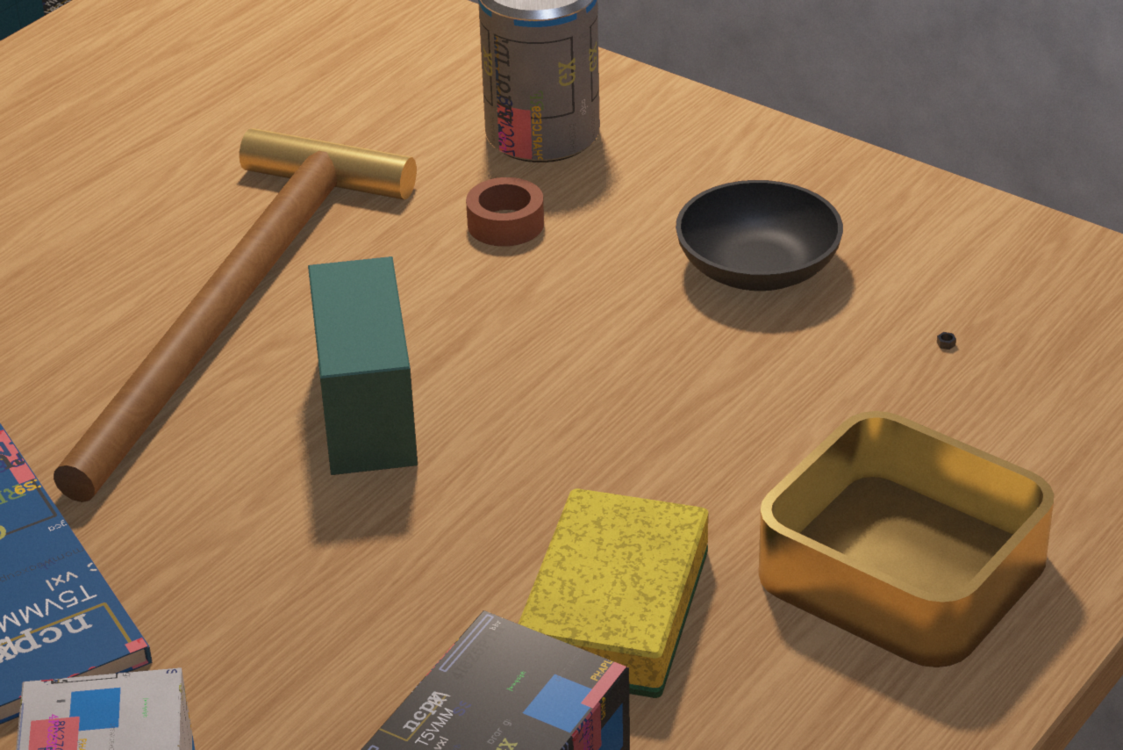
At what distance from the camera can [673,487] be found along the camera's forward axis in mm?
1324

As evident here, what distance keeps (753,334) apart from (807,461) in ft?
0.57

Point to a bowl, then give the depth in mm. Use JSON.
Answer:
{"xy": [759, 234], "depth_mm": 1502}

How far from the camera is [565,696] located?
892 millimetres

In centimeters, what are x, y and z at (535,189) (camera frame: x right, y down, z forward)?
(-1.6, -11.4, 152.0)

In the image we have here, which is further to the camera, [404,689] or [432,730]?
[404,689]

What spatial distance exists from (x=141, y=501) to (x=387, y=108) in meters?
0.41

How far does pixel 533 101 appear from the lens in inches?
60.85

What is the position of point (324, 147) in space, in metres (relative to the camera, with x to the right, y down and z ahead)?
(-0.148, -0.142, 1.550)

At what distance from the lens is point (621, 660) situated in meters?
1.19

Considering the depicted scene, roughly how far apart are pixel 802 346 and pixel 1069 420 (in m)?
0.16

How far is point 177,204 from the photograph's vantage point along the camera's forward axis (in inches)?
61.07

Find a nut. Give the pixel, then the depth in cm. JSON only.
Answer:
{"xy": [946, 340], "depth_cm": 142.0}

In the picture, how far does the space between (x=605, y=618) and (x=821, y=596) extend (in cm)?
11.2

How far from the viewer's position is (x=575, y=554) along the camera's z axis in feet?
4.07

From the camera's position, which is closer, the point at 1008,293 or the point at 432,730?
the point at 432,730

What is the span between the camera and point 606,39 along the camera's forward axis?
205.2 centimetres

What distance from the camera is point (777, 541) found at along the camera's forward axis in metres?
1.23

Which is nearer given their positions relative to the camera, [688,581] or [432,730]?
[432,730]
